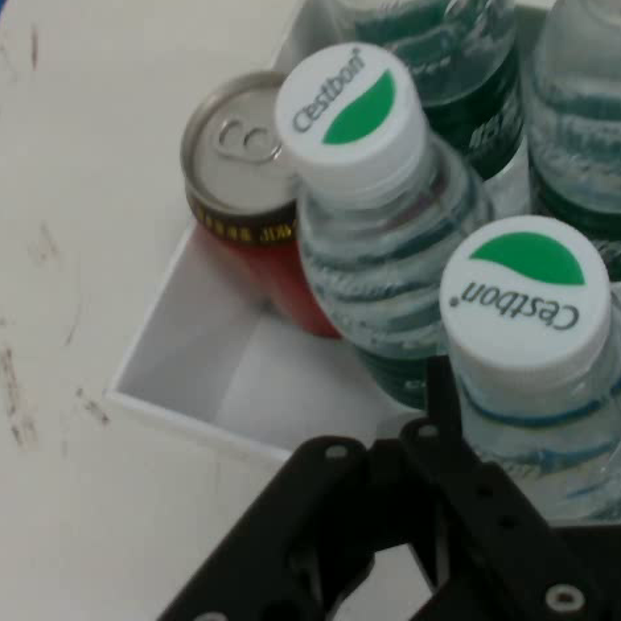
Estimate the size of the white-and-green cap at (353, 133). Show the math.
True size ~ 3.7 cm
Edge pixels: (324, 49), (378, 205)
Size in pixels = sqrt((378 - 324)**2 + (205 - 49)**2) = 165 px
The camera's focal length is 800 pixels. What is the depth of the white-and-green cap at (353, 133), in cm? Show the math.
Depth = focal length * true size / size in pixels = 800 * 3.7 / 165 = 17.9 cm
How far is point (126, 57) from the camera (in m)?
0.431
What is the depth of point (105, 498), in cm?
34.5
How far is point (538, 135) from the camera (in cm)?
24.5
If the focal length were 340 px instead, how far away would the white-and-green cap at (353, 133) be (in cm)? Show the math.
Depth = focal length * true size / size in pixels = 340 * 3.7 / 165 = 7.6 cm
